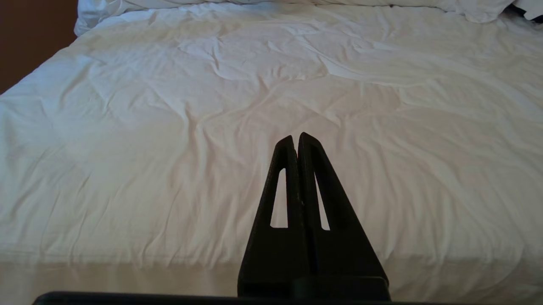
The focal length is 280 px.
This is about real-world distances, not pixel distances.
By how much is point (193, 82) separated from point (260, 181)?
37.9 centimetres

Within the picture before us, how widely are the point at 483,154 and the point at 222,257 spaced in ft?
1.566

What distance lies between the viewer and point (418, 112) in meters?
0.576

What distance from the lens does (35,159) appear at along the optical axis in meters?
0.499

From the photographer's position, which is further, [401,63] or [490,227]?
[401,63]

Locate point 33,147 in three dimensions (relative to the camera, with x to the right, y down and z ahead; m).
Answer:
(-0.456, -0.016, 0.521)

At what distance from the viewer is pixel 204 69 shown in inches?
29.35

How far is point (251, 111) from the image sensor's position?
592 millimetres

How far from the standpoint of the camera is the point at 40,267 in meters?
0.405

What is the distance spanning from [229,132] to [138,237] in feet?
0.807

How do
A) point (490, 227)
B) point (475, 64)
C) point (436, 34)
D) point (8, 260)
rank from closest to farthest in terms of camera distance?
point (490, 227) → point (8, 260) → point (475, 64) → point (436, 34)

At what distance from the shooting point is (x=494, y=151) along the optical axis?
480mm

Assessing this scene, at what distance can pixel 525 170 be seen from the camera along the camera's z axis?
444 mm

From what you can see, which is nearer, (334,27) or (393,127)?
(393,127)

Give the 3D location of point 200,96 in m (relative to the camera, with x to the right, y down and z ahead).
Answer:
(-0.163, -0.139, 0.642)

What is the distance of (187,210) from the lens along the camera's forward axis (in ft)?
1.376

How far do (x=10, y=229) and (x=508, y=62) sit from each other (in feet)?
3.747
